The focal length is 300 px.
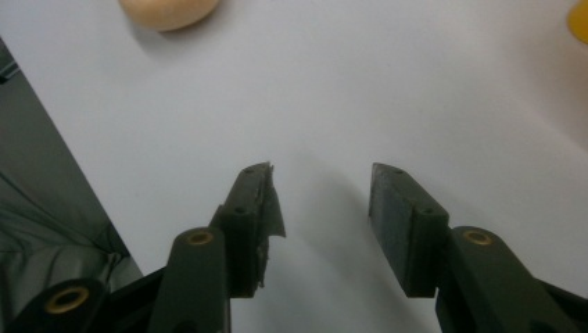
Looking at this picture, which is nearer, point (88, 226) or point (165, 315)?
point (165, 315)

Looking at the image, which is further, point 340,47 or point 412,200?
point 340,47

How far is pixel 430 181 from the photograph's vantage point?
4.75 inches

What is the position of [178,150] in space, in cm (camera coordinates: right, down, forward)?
(-5.3, -0.8, 13.8)

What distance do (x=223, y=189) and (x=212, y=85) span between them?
51mm

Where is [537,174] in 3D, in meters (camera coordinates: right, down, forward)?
(0.095, 0.003, 0.116)

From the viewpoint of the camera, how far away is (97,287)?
0.055 m

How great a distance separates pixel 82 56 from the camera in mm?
159

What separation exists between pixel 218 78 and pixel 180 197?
5.9 cm

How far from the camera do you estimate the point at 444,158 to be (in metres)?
0.122

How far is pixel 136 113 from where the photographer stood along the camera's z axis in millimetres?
146

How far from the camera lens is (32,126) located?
9.24 inches

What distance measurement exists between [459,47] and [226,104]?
108 millimetres

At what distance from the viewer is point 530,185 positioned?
4.54 inches

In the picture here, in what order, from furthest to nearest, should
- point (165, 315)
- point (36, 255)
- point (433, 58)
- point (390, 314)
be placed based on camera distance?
point (36, 255), point (433, 58), point (390, 314), point (165, 315)

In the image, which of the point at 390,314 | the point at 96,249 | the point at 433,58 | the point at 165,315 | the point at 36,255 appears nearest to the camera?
the point at 165,315

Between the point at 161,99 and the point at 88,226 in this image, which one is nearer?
the point at 161,99

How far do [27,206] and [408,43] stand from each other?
276 mm

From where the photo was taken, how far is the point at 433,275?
0.071 metres

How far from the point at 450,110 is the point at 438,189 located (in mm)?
35

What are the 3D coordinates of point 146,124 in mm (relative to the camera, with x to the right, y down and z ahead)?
(-70, -21, 144)

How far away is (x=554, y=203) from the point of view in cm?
11.3

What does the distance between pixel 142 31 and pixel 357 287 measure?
0.536 feet
